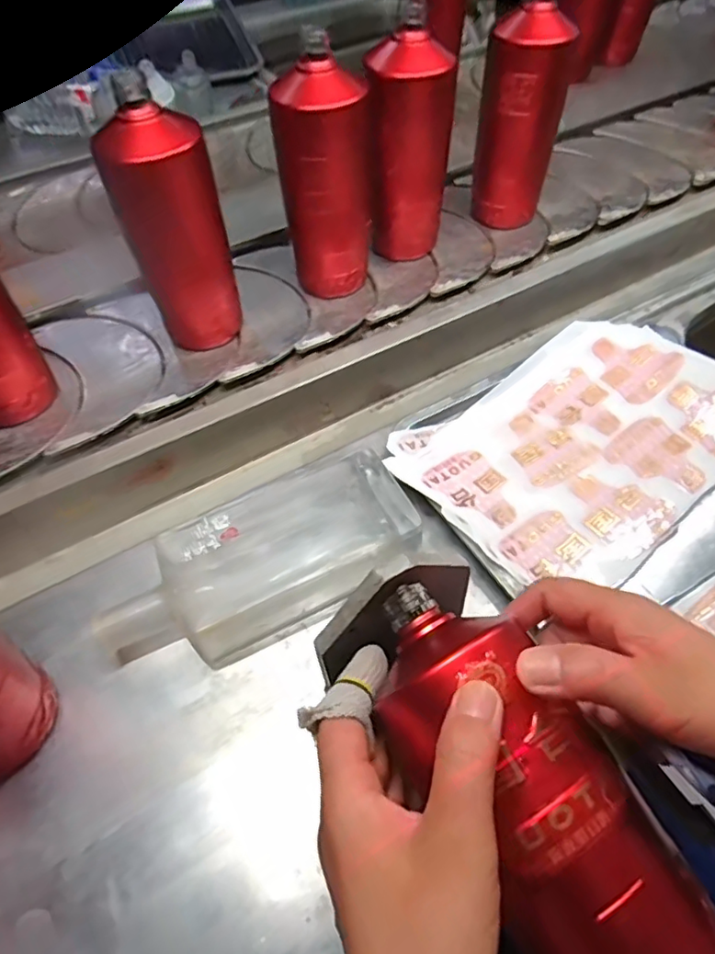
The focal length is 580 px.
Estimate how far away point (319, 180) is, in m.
0.494
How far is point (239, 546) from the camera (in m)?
0.386
